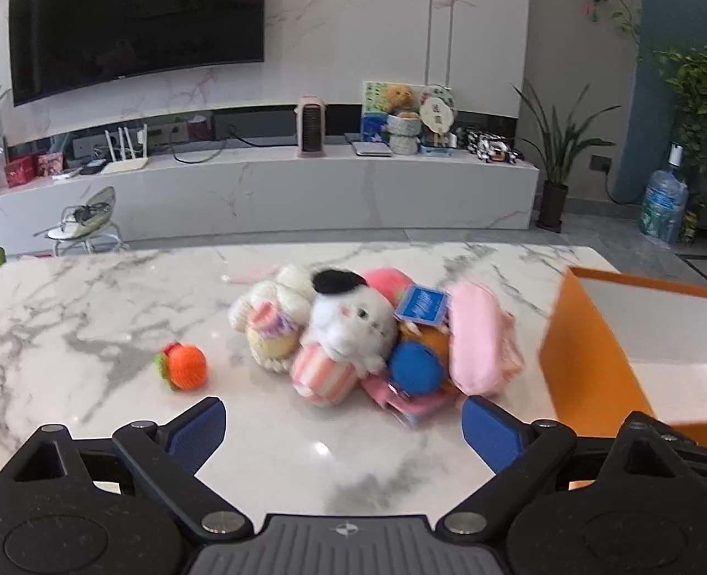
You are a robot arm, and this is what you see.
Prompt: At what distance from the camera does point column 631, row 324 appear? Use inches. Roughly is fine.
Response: 15 in

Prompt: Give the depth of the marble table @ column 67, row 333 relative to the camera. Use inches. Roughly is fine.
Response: 17 in

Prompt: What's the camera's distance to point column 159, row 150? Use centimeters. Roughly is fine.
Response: 160 cm

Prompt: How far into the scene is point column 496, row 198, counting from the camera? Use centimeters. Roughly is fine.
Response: 171 cm

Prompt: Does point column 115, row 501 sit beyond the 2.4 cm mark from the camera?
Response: yes

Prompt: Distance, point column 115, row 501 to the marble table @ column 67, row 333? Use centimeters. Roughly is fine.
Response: 49 cm

